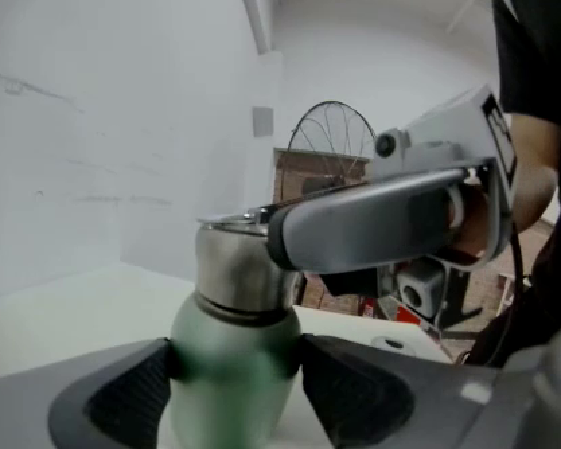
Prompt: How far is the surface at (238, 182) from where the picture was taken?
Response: around 1.24 meters

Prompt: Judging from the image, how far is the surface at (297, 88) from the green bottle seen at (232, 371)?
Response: around 1.79 meters

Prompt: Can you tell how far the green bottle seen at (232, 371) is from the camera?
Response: around 0.08 meters

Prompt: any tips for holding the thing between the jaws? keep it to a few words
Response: grip it firmly and keep it upright

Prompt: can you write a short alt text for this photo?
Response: a gripper's jaws close around a green container with a metallic top while another handheld device reaches in from the right.

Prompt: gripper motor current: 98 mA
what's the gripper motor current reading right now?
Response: the gripper motor current is 98 mA.

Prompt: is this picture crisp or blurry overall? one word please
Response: blurry

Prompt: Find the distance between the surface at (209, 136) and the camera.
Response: around 0.72 meters

